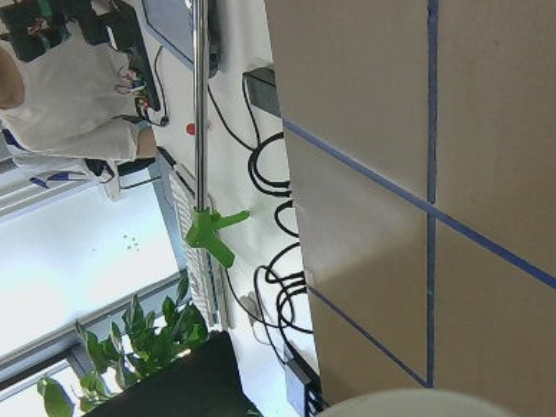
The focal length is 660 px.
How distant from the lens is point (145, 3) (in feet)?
3.593

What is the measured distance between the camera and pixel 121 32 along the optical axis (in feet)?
4.028

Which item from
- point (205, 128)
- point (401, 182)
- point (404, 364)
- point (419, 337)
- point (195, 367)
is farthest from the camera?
point (195, 367)

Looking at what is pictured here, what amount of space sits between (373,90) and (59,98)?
1.159 m

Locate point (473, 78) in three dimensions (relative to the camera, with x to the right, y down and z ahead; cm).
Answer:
(13.9, -9.3, 46.8)

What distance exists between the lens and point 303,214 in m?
0.799

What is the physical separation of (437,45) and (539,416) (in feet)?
1.091

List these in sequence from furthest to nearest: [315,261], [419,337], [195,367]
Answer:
1. [195,367]
2. [315,261]
3. [419,337]

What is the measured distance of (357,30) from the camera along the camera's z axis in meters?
0.564

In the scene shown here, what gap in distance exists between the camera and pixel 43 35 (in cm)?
124.0

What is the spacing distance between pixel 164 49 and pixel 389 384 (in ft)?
2.212

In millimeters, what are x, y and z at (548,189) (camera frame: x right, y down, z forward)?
(188, -14, 446)

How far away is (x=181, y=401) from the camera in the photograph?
3.525 ft

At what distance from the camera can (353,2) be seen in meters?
0.554

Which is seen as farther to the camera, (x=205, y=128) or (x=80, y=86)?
(x=80, y=86)

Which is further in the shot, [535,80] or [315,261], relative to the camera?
[315,261]

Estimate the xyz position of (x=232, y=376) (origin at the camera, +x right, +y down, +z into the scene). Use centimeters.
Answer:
(-7.6, 28.1, 111.1)

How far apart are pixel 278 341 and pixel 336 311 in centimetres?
44.7

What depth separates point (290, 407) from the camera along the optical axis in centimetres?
136.7

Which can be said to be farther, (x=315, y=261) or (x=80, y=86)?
(x=80, y=86)

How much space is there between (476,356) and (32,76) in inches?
49.25

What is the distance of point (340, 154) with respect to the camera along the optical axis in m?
0.668

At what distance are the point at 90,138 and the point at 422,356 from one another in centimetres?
119.1
